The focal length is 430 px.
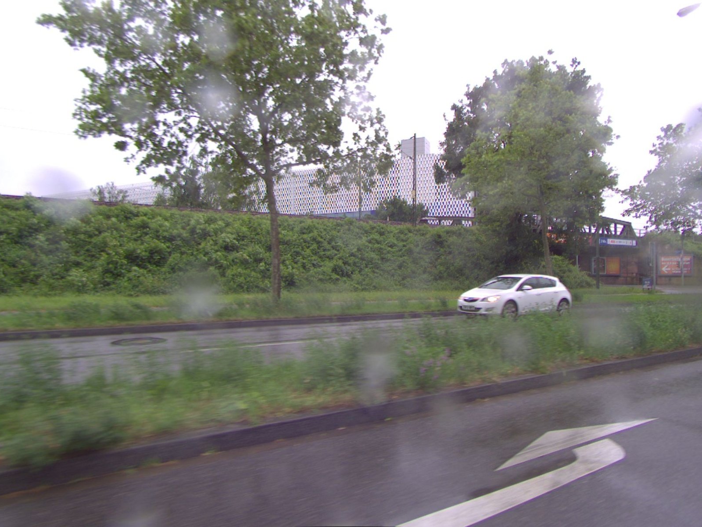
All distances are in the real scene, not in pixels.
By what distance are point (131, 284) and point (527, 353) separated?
69.8 feet

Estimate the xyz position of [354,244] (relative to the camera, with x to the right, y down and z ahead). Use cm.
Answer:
(27, -135, 3242)

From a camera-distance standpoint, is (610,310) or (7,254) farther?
(7,254)

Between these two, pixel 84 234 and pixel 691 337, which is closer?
pixel 691 337

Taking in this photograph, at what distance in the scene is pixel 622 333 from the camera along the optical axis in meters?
7.51

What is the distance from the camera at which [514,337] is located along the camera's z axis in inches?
249

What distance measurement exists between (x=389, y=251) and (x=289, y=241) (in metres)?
8.22

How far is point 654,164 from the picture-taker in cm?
3228

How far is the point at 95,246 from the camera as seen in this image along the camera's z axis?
24054 millimetres

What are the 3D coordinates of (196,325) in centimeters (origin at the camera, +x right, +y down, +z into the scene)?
(-397, 152, 1108)

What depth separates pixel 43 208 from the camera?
80.4 ft

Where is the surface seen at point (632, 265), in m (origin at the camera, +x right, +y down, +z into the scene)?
(40.28, 0.34, 61.82)

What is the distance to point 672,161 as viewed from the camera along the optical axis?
109 feet

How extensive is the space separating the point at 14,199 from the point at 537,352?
30295 mm

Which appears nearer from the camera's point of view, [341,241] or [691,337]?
[691,337]

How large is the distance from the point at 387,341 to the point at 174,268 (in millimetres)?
21562

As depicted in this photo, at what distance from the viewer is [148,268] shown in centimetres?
2432

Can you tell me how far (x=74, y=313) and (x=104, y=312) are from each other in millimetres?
829

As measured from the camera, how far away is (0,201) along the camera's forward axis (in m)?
24.8

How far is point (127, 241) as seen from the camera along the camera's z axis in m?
24.1

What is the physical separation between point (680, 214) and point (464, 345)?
3547 cm

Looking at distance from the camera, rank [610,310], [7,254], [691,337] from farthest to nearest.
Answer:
[7,254], [610,310], [691,337]

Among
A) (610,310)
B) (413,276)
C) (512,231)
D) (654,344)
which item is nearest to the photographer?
(654,344)
